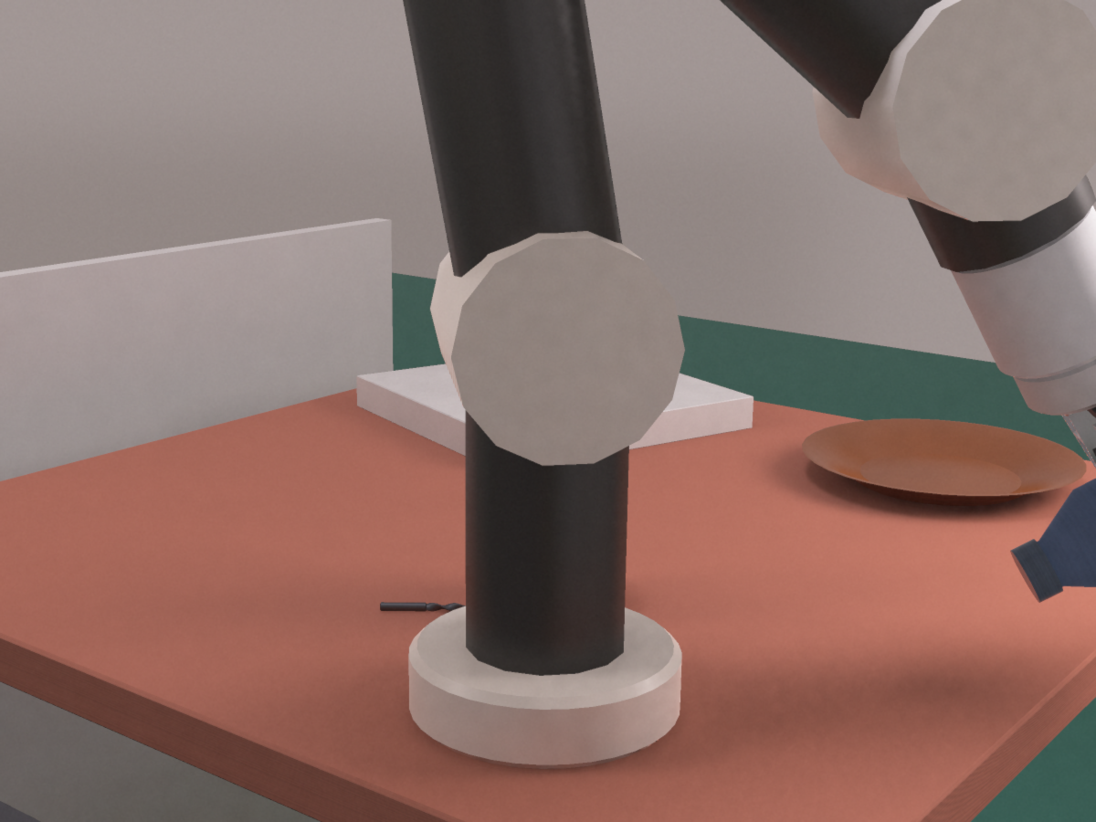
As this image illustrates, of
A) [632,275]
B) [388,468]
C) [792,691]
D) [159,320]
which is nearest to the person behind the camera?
[632,275]

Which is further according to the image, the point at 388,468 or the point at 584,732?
the point at 388,468

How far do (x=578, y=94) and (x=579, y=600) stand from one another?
0.743ft

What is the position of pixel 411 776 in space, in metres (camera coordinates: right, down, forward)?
(-0.061, 0.163, 0.705)

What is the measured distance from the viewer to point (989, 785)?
29.24 inches

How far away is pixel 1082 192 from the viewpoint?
0.72m

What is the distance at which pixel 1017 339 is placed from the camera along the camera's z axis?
74.0 cm

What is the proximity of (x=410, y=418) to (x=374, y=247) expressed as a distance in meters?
0.38

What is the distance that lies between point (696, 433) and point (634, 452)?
6.7 cm

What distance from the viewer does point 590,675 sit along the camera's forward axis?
2.392ft

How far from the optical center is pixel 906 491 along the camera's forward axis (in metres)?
1.08

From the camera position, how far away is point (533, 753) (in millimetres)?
708

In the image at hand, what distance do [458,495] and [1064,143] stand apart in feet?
1.77

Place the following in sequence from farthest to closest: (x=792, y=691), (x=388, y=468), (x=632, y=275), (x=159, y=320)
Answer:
(x=159, y=320)
(x=388, y=468)
(x=792, y=691)
(x=632, y=275)

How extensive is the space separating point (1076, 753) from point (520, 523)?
7.137 feet

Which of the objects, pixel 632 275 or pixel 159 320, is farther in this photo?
pixel 159 320

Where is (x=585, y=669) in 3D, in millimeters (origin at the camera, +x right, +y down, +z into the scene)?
(18, 120, 733)

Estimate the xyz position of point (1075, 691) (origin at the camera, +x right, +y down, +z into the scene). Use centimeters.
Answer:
(27.7, 14.7, 83.1)

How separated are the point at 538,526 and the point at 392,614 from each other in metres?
0.21

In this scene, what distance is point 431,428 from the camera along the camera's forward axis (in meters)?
1.24

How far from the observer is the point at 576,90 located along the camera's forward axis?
67.3cm

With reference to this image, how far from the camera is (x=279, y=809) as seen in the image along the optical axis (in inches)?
63.90

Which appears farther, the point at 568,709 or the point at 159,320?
the point at 159,320
